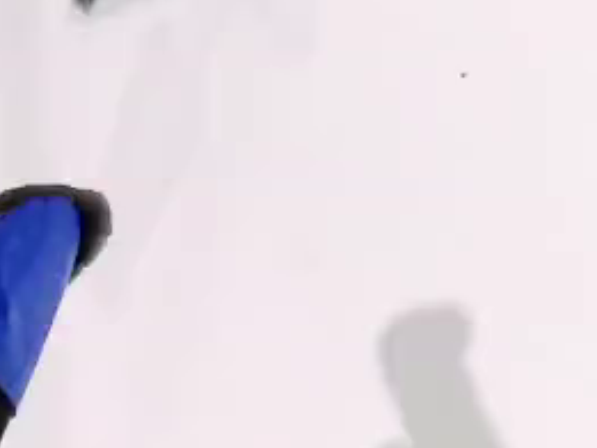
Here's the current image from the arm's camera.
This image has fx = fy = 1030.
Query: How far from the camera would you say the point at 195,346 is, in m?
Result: 0.237 metres
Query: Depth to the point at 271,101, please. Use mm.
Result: 241 millimetres
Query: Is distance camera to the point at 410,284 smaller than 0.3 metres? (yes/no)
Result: Yes
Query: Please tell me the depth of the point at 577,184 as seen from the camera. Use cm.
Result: 16.8 centimetres
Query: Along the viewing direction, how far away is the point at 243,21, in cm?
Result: 26.3 centimetres
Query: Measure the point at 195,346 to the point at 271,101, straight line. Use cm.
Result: 5.9 centimetres
